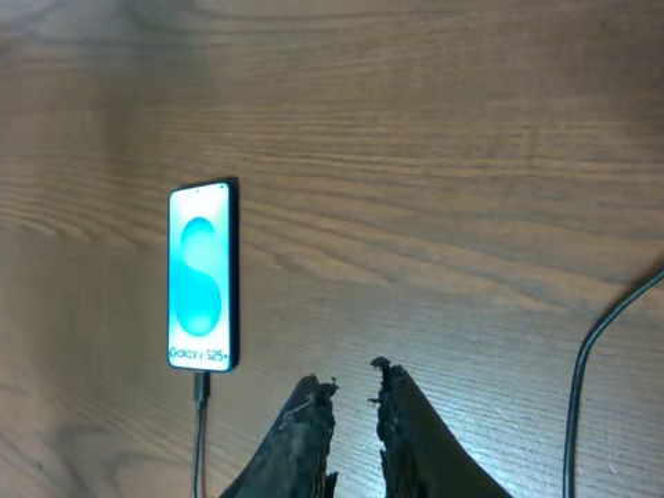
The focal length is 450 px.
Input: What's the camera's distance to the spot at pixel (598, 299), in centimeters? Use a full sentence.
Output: In this image, the depth of the spot at pixel (598, 299) is roughly 24.9 centimeters.
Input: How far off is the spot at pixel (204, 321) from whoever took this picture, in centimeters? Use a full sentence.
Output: The camera depth at the spot at pixel (204, 321) is 37.8 centimeters.
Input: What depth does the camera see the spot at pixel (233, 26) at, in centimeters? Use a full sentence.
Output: Looking through the camera, the spot at pixel (233, 26) is about 40.0 centimeters away.
